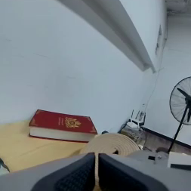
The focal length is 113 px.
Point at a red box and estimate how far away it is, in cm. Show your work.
Pixel: (62, 126)
Edge pixels: (29, 122), (96, 130)
Apparent size = √((96 - 29)² + (130 - 122)²) = 67 px
True size ≈ 27.9 cm
Distance from the camera = focal length · true size / apparent size = 113 · 27.9 / 67 = 47.1 cm
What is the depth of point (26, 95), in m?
0.48
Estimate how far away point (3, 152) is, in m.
0.27
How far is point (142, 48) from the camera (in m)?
1.29
